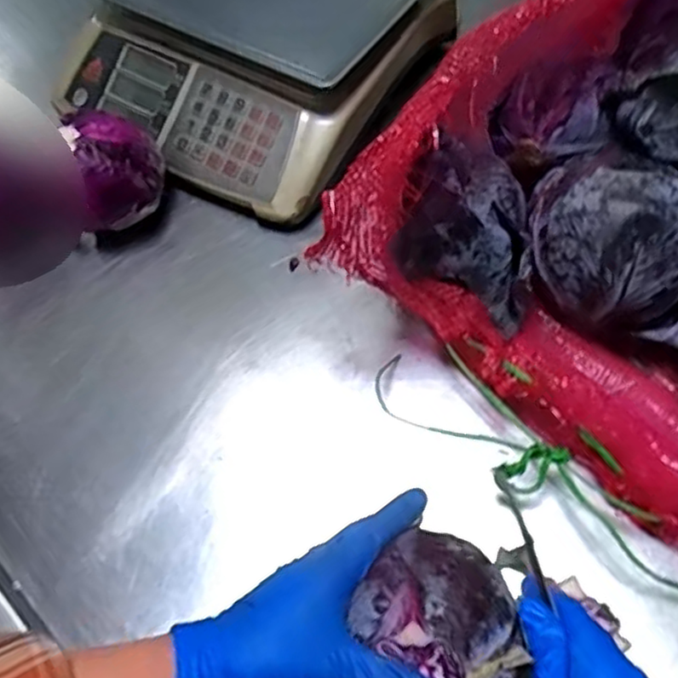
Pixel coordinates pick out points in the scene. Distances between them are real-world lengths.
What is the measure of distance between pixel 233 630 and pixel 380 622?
7.7 centimetres

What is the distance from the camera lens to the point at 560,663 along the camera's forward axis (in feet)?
1.182

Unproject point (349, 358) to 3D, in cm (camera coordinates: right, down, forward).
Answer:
(1.0, 1.5, 58.4)

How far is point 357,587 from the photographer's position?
0.392m

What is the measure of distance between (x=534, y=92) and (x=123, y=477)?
1.520 feet

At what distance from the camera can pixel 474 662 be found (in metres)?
0.364

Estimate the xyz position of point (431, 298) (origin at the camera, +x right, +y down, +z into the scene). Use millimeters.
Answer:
(76, -34, 543)

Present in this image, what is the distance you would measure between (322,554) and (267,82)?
44.9cm

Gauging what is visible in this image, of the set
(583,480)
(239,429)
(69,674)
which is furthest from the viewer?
(239,429)

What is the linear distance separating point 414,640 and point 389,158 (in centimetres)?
29.2

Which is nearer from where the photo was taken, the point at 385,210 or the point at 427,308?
the point at 385,210

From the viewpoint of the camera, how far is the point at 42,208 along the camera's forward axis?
0.993 meters

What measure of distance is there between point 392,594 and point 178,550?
0.208 metres

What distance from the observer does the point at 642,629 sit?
1.480 feet

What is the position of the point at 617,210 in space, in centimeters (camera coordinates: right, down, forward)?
(19.9, -9.2, 46.1)

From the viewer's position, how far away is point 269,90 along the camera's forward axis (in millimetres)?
644

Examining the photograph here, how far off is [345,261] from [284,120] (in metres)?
0.225

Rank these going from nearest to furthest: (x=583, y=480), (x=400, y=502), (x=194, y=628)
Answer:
(x=194, y=628)
(x=400, y=502)
(x=583, y=480)

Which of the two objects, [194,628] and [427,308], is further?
[427,308]

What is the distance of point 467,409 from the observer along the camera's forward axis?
55.7 cm

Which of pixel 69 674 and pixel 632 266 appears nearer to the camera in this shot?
pixel 69 674

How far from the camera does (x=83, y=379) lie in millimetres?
607

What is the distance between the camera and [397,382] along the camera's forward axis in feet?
1.874
